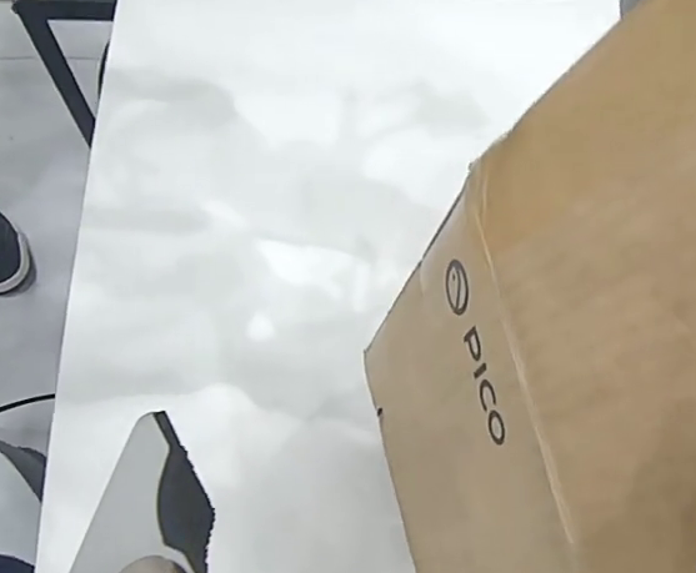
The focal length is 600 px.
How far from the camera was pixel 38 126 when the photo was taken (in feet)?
3.661

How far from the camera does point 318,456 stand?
348 mm

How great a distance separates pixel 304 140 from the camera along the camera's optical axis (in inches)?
16.98

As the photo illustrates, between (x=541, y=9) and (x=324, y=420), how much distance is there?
38.1 centimetres

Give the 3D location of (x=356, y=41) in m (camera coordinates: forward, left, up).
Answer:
(0.467, -0.005, 0.172)

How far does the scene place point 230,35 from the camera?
46.0cm

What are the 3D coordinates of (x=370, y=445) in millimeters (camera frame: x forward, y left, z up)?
(351, -10, -96)

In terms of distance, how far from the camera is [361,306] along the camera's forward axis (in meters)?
0.385

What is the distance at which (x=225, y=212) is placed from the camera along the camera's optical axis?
1.336 ft

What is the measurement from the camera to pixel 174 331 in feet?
1.237

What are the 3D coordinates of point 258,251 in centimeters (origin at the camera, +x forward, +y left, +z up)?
(39.8, 5.5, 1.6)

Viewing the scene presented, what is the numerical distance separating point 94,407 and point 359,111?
248 mm

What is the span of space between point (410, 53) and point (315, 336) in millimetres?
231

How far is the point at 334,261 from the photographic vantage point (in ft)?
1.302

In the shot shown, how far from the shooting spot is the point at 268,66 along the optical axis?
1.484 feet
